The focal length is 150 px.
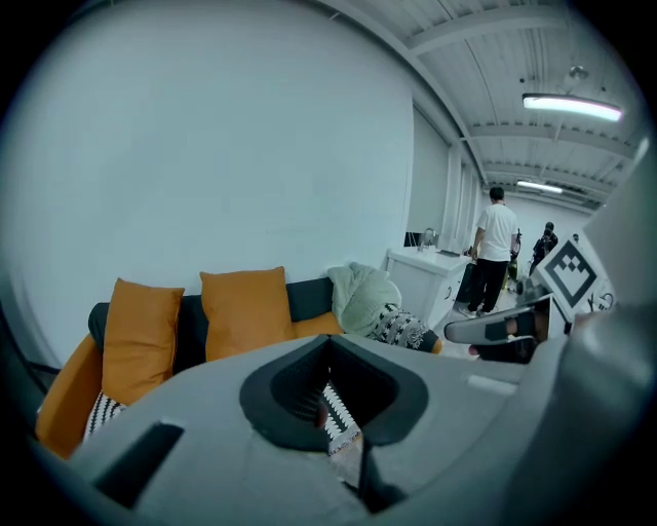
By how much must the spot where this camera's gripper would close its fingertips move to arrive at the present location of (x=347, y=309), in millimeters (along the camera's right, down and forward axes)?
(99, 230, 767)

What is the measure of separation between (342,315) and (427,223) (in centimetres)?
178.2

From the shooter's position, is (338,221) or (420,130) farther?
(420,130)

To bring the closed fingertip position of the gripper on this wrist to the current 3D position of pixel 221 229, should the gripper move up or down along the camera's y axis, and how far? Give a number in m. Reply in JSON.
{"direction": "up", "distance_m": 0.194}

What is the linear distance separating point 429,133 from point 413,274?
1.982m

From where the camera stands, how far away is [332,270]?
931 mm

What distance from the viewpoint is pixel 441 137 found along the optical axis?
5.610 feet

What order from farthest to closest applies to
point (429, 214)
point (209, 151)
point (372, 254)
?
1. point (429, 214)
2. point (372, 254)
3. point (209, 151)

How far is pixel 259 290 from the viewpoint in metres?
0.614

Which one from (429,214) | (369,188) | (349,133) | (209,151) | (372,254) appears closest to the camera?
(209,151)

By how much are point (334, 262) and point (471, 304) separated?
213.1 cm

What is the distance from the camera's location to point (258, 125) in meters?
0.543

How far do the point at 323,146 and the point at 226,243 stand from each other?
2.332 feet

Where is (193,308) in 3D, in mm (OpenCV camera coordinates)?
(-612, 215, 551)

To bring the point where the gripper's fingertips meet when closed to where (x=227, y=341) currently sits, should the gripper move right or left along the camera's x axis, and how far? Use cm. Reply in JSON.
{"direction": "left", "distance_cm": 36.8}

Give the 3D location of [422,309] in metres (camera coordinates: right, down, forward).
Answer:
(0.687, 0.358, 1.014)

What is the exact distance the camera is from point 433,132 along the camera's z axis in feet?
5.068

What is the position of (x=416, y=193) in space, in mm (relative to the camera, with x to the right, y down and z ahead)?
(980, -763, 1530)

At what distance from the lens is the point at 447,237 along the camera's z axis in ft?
7.412

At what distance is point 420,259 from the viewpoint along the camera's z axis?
3.490 ft

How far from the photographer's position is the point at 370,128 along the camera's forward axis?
33.33 inches

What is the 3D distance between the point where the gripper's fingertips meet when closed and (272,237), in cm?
70.7

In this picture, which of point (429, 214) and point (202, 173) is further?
point (429, 214)

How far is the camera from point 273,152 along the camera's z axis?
62.0cm

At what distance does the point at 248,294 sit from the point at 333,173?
758 mm

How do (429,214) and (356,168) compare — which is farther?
(429,214)

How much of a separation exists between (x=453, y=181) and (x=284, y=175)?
9.208 feet
